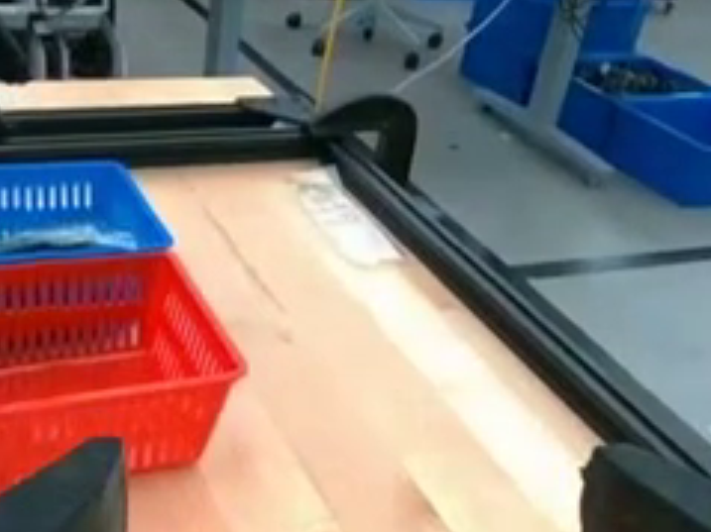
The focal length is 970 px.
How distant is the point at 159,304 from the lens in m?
0.472

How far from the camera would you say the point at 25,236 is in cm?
51.6

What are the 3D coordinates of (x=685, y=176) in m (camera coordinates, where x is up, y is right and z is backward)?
(0.255, 0.948, -2.929)

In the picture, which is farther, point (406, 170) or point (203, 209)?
point (406, 170)

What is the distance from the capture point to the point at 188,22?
3350mm

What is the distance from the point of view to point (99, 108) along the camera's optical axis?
73.9 centimetres

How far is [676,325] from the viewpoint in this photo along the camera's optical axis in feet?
7.577

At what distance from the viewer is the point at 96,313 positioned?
1.531 feet

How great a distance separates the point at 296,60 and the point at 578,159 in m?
0.967

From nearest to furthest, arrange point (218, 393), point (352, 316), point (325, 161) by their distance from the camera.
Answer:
point (218, 393) → point (352, 316) → point (325, 161)

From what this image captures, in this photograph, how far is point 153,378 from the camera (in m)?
0.468

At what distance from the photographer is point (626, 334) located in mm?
2240

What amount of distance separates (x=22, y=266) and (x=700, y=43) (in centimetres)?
471.9

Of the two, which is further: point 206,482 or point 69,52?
point 69,52

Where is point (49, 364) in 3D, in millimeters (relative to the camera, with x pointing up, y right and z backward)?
(-49, -153, -464)

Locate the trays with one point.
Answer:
[60, 390]

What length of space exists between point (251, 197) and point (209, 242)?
77 millimetres

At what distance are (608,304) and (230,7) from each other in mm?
1227
